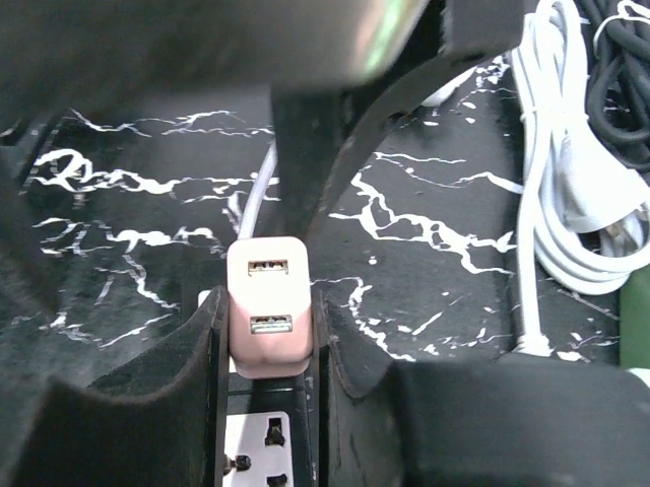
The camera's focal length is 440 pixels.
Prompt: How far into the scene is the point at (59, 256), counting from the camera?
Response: Approximately 23.1 centimeters.

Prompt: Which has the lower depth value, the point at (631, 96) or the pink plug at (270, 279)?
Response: The pink plug at (270, 279).

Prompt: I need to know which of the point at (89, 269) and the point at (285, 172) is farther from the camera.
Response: The point at (89, 269).

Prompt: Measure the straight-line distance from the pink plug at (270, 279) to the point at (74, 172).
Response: Approximately 18.8 centimeters.

